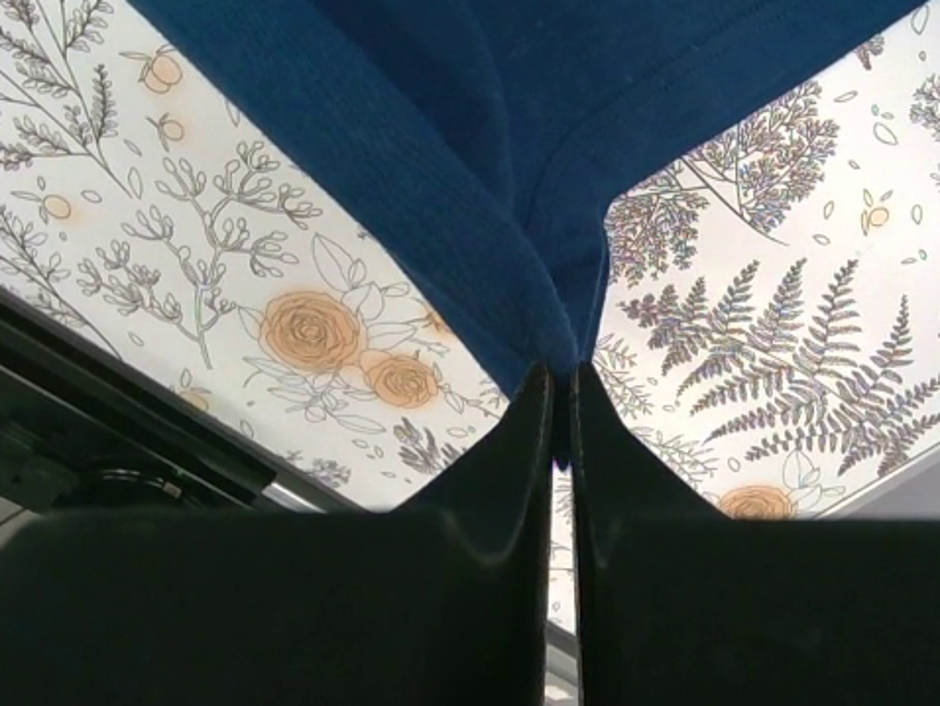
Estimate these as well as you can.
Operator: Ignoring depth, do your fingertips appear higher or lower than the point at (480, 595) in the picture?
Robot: higher
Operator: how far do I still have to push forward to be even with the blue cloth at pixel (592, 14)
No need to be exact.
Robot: 13 cm
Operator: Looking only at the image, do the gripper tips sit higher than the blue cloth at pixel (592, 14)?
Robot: no
